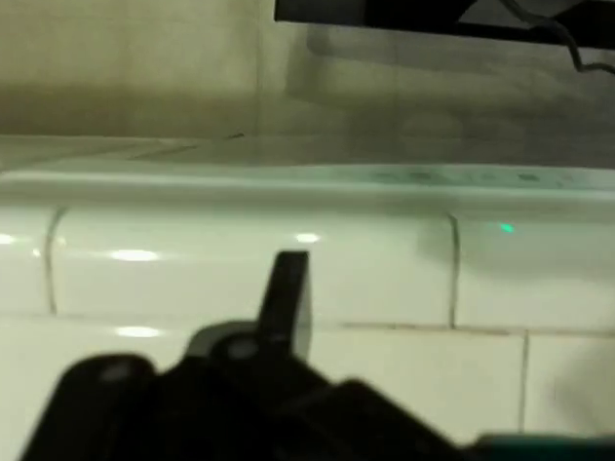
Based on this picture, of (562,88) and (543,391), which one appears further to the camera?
(562,88)

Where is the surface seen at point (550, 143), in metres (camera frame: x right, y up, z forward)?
(0.410, 0.147, 1.173)

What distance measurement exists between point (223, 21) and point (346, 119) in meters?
0.262

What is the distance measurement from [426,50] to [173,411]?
112.9 centimetres

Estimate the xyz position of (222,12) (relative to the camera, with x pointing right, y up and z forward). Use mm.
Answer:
(-141, 367, 1201)

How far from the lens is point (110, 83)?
124.0 centimetres

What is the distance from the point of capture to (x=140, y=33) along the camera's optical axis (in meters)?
1.222

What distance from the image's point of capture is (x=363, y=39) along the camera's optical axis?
3.875ft

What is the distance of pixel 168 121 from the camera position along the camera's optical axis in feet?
4.066

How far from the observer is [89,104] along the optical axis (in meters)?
1.250

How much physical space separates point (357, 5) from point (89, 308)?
3.077ft

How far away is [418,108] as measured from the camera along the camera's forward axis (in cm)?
118.8

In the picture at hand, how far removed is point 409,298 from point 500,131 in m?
0.968

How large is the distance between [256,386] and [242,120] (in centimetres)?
114.1

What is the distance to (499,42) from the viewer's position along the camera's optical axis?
114.9 cm

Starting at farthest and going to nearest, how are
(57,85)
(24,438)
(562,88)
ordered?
(57,85), (562,88), (24,438)

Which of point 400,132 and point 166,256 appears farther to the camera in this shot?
point 400,132

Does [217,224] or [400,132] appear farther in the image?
[400,132]

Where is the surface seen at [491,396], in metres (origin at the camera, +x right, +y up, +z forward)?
(0.072, -0.065, 0.278)

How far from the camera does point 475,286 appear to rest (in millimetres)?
272

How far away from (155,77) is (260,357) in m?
1.176

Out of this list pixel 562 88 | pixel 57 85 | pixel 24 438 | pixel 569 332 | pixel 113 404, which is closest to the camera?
pixel 113 404

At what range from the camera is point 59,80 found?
1.249m
